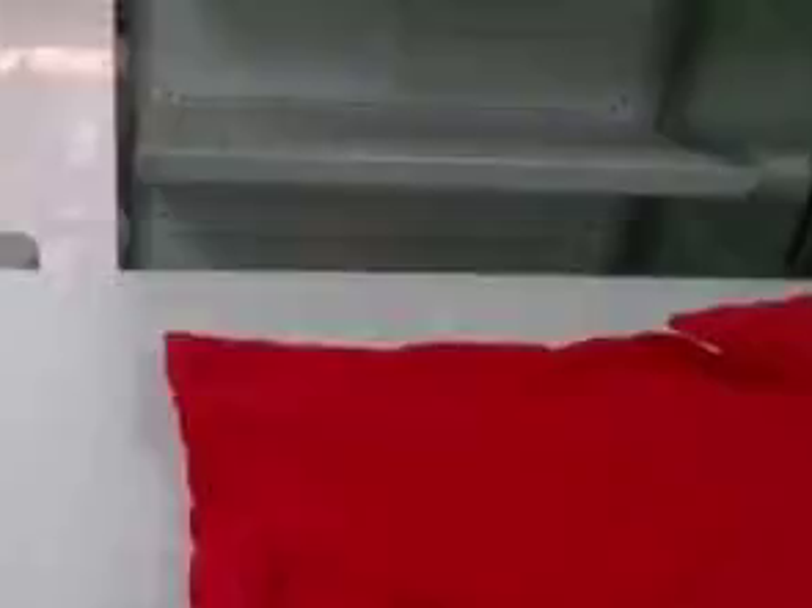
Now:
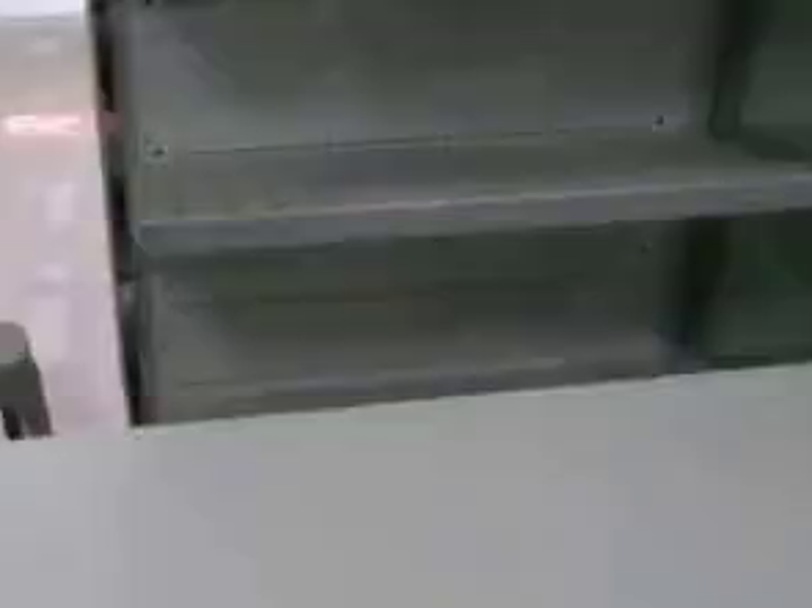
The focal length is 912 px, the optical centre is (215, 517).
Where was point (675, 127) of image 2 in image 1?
[630, 112]
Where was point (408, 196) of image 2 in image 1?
[375, 151]
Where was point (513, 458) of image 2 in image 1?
[350, 305]
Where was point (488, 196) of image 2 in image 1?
[443, 157]
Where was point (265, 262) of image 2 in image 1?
[255, 201]
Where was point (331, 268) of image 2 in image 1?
[313, 212]
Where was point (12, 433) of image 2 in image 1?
hidden
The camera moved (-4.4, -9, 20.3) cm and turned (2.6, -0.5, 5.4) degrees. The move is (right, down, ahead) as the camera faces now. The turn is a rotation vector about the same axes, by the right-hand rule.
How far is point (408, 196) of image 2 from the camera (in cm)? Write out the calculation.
Match in image 1: (375, 151)
Lens distortion: small
With the camera's turn undone = (375, 151) rotated by (-2.6, 0.5, -5.4) degrees = (348, 184)
Disparity in x = 348 − 408 = -60 px
Pixels from centre = 348 − 215 = 133 px
Depth = (focal length × move right − pixels from centre × move ahead) / disparity = (912 × (-4.4) − 133 × 20.3) / (-60) = (-4012.8 − 2699.9) / (-60) = -6712.7 / (-60) = 111.9 cm
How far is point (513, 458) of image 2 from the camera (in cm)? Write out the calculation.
Match in image 1: (350, 305)
Lens distortion: small
With the camera's turn undone = (350, 305) rotated by (-2.6, 0.5, -5.4) degrees = (338, 336)
Disparity in x = 338 − 513 = -175 px
Pixels from centre = 338 − 215 = 123 px
Depth = (focal length × move right − pixels from centre × move ahead) / disparity = (912 × (-4.4) − 123 × 20.3) / (-175) = (-4012.8 − 2496.9) / (-175) = -6509.7 / (-175) = 37.2 cm
